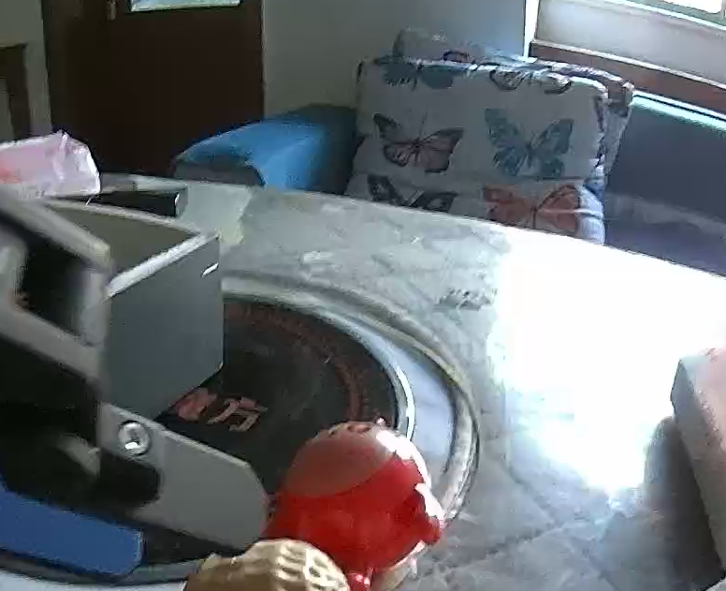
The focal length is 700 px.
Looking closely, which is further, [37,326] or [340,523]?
[340,523]

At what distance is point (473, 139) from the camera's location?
1.56m

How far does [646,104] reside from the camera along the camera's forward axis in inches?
64.60

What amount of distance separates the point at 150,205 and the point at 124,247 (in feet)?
0.47

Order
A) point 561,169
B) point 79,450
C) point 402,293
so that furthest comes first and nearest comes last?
point 561,169 → point 402,293 → point 79,450

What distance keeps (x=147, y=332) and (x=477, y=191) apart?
1342 mm

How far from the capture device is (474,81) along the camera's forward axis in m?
1.57

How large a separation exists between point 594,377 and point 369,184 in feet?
4.25

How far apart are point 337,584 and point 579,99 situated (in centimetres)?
153.9

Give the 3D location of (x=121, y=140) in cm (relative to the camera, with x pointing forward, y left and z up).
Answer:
(244.0, 85.9, 60.5)

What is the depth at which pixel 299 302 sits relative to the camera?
40.6 cm

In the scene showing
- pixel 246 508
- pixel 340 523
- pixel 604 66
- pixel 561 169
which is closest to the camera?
pixel 246 508

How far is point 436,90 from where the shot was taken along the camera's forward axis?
1.59 meters

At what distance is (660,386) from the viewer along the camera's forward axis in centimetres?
35.0

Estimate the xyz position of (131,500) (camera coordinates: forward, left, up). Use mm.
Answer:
(102, 36, -32)

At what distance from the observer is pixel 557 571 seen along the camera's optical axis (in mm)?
219

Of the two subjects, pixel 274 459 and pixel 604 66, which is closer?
pixel 274 459

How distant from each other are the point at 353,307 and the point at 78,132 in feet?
7.58

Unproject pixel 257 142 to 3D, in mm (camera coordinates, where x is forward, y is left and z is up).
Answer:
(1408, 205, 319)

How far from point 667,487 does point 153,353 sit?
0.729 ft

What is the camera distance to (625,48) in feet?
7.18

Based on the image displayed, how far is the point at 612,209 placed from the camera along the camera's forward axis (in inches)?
65.83

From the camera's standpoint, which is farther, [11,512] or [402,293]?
[402,293]
